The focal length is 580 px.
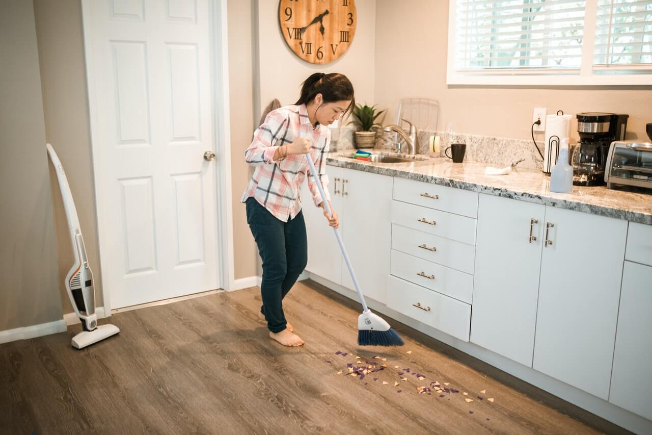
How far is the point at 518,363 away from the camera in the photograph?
8.80 ft

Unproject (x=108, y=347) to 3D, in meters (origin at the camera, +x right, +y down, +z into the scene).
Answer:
(-1.12, 0.67, 3.00)

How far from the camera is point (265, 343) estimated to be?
9.94ft

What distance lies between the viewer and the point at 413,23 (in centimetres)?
377

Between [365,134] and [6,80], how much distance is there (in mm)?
2172

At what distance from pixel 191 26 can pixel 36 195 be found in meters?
1.32

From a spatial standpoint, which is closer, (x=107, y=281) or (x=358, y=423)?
(x=358, y=423)

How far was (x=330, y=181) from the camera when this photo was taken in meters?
3.63

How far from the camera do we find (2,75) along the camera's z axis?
2.85 meters

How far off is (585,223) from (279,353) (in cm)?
155

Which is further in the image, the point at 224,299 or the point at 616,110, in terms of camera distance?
the point at 224,299

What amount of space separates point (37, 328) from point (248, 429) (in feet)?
5.01

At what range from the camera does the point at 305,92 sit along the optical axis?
8.79 ft

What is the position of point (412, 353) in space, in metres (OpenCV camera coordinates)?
(0.43, 0.68, 2.93)

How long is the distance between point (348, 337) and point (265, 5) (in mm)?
2067

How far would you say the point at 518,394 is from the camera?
2.55 m

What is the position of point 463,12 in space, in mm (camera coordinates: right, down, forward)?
(815, -1215, 3459)

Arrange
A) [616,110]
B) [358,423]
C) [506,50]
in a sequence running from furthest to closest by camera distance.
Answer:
[506,50], [616,110], [358,423]

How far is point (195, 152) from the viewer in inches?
143

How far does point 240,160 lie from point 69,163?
1.02m

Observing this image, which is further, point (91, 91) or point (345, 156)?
point (345, 156)

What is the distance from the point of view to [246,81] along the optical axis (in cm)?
367

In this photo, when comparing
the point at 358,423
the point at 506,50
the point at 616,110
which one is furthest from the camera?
the point at 506,50
